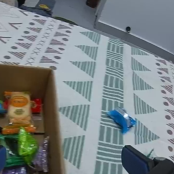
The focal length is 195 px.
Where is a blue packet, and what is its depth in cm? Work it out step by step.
Position in the image: (121, 120)
Opposite edges: (114, 109), (130, 128)
Span in the image = sqrt((130 - 114)^2 + (128 - 109)^2) = 25 px
Real span: about 5.4 cm
Depth = focal length * real span / span in the image = 195 * 5.4 / 25 = 42.1 cm
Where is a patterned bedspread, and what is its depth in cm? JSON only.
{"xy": [118, 63], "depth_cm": 55.2}
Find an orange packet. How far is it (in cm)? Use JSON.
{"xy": [19, 109], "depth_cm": 29.6}
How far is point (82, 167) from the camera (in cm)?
32.9
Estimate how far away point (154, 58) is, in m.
0.616
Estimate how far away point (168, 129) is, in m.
0.434
